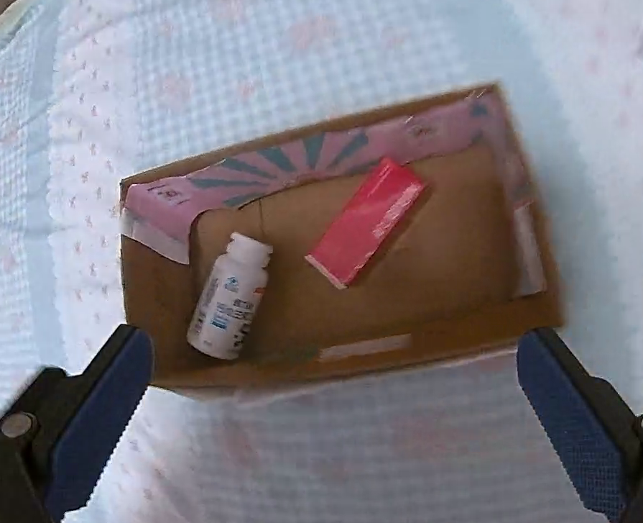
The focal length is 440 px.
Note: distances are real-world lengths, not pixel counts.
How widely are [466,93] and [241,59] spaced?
26.8 centimetres

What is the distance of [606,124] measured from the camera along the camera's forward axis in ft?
1.036

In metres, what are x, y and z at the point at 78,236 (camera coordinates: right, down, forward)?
(-0.300, -0.023, 0.489)

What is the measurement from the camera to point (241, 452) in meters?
0.397

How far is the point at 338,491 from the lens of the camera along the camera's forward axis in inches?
14.33

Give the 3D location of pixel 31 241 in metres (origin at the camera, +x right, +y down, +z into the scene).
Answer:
(-0.403, -0.015, 0.521)

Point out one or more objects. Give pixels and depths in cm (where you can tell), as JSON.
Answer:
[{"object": "open cardboard box", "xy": [538, 306]}, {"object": "red carton", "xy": [366, 222], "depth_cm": 33.7}, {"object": "white pill bottle", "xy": [230, 298], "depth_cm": 36.6}]

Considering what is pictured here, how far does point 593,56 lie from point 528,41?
65 millimetres

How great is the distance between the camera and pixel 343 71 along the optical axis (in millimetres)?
395

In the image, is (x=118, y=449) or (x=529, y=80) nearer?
(x=529, y=80)

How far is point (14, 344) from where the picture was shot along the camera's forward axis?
1.716ft

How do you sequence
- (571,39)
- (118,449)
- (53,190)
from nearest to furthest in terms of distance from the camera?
(571,39) → (118,449) → (53,190)

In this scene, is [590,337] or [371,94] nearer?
[590,337]

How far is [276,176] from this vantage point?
0.359 metres

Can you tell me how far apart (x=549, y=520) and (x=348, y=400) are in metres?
0.217

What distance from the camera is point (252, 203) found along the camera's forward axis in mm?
406

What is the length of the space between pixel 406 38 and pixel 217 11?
231 mm

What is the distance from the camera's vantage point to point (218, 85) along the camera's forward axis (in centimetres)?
43.9
